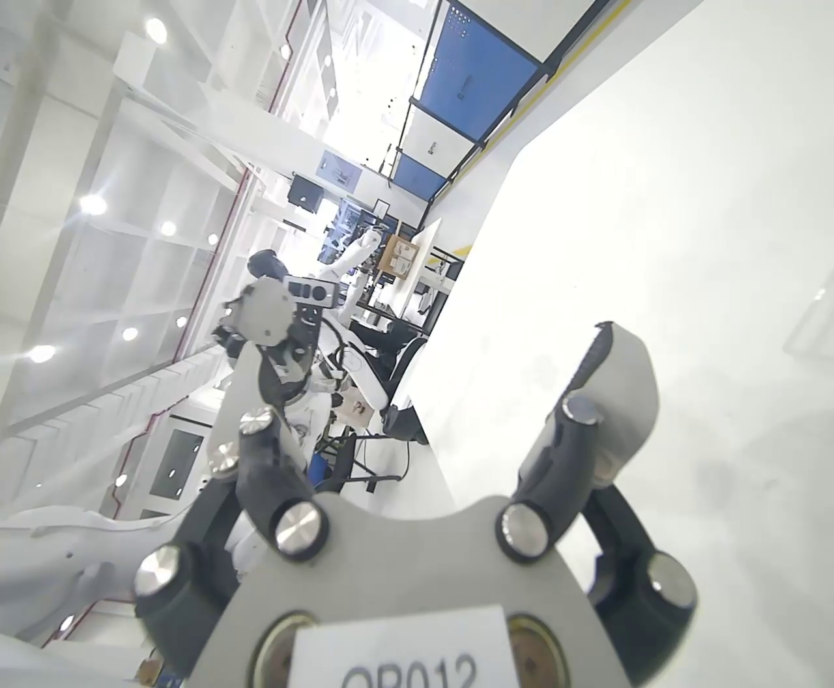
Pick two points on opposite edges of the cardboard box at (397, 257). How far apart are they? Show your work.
Physical size ≈ 23.3 cm
Endpoints: (391, 274), (405, 240)
Apparent size = sqrt((405 - 391)^2 + (274 - 240)^2) = 37 px
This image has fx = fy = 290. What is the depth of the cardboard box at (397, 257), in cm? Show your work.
Depth = focal length * physical size / apparent size = 290 * 23.3 / 37 = 182.6 cm
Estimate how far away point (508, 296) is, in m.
0.422
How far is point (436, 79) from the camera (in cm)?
286.5
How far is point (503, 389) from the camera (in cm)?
34.5
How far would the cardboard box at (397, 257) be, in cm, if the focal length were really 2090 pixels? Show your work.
Depth = focal length * physical size / apparent size = 2090 * 23.3 / 37 = 1316.1 cm
